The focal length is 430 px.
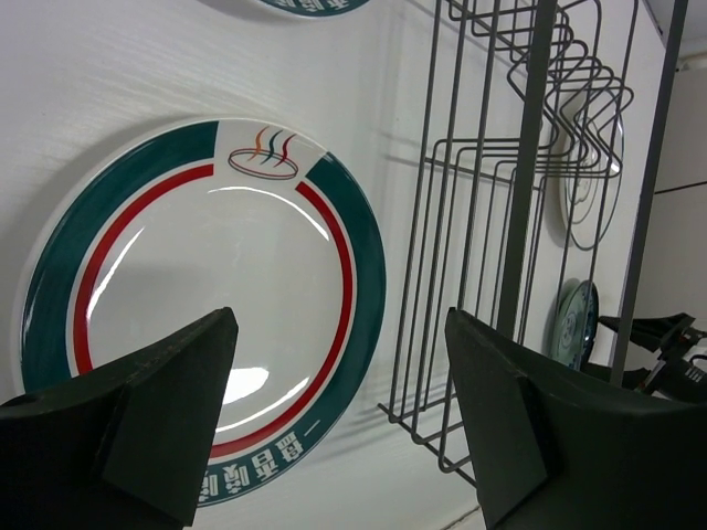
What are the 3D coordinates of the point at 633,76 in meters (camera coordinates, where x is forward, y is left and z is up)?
(0.653, -0.420, 0.288)

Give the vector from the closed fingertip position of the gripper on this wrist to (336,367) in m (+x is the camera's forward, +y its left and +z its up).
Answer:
(0.139, 0.007, -0.049)

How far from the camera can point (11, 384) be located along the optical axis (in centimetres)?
17.4

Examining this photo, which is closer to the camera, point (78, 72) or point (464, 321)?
point (464, 321)

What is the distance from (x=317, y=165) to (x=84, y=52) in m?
0.117

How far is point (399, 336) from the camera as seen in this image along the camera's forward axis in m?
0.340

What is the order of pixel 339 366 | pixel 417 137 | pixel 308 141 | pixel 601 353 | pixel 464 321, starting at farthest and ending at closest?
pixel 601 353 > pixel 417 137 > pixel 339 366 > pixel 308 141 > pixel 464 321

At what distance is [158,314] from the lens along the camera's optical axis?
210 mm

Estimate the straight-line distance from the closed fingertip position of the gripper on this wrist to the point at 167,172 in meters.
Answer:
0.110

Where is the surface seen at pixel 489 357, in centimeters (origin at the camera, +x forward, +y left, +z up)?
(10.0, -3.1, -2.1)

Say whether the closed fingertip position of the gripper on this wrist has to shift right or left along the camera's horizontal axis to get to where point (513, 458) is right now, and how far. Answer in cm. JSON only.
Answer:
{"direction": "right", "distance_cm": 3.8}

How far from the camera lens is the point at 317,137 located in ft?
0.858

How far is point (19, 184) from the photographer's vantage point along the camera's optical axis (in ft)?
0.548

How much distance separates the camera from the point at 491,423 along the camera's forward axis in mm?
101

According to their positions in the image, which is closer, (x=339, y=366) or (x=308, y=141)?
(x=308, y=141)

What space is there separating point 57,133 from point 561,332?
0.577 meters

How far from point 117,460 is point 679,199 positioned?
113.1 centimetres

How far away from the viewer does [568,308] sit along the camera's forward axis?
58.3 centimetres

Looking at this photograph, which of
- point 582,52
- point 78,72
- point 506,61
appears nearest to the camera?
point 78,72

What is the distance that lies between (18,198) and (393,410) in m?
0.289

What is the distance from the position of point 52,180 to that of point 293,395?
0.569 ft

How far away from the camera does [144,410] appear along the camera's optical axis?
85 millimetres

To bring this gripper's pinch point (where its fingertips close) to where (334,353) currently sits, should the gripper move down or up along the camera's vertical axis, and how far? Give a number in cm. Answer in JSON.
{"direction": "down", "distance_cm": 4.0}

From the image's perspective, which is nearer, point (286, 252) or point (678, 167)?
point (286, 252)

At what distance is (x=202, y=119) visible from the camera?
0.192 m

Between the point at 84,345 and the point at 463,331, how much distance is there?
16.2 centimetres

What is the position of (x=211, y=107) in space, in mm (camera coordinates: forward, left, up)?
(214, 73, 79)
